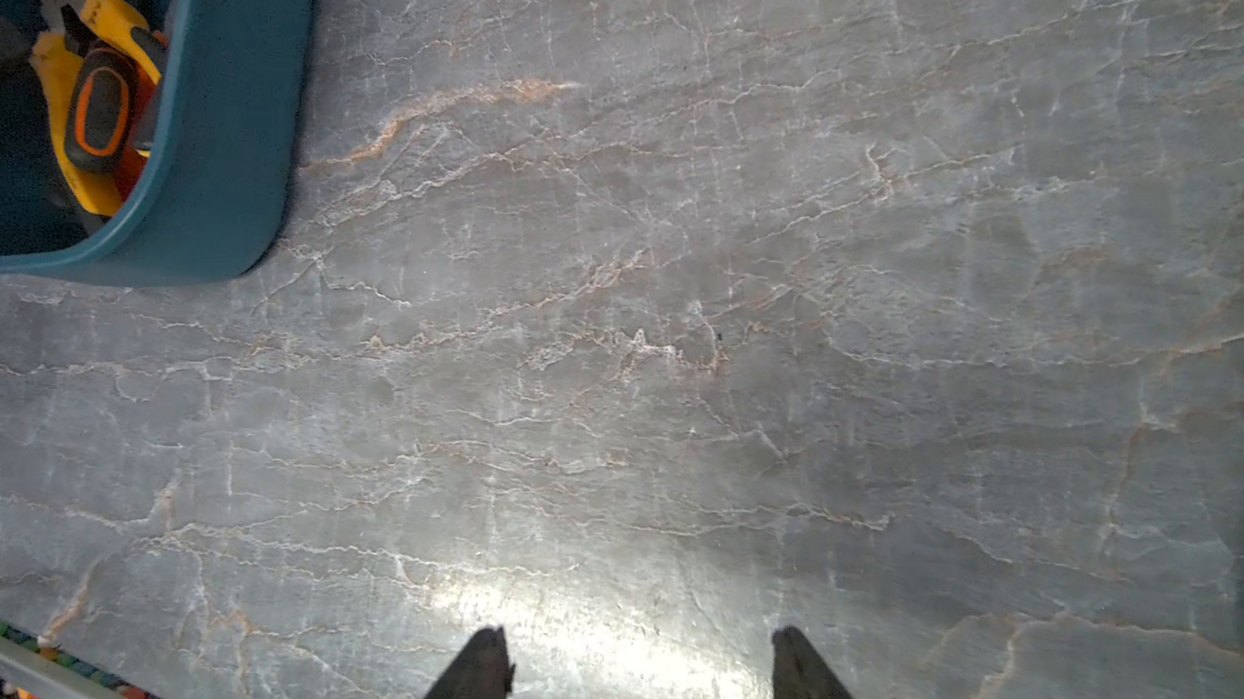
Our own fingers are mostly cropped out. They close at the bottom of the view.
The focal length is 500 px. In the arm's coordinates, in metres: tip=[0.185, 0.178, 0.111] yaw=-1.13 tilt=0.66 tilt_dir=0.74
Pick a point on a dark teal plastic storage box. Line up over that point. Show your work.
Dark teal plastic storage box: at (191, 230)
Spot straight below the gripper: (693, 563)
Error right in the picture ≈ -0.206 m
Error up in the picture ≈ 0.124 m
Picture right, in the arm's axes = (cos(yaw), sin(yaw)) = (cos(-1.13), sin(-1.13)) = (0.427, -0.904)
Picture up, in the arm's axes = (-sin(yaw), cos(yaw)) = (0.904, 0.427)
Move = error right × picture right + error up × picture up = -0.206 × (0.427, -0.904) + 0.124 × (0.904, 0.427) = (0.024, 0.239) m
Target = tip + move = (0.185, 0.178) + (0.024, 0.239) = (0.209, 0.417) m
Distance to move = √(0.024² + 0.239²) = 0.240 m
Already lined up (within 0.02 m)? 0.240 ≥ 0.02, so no
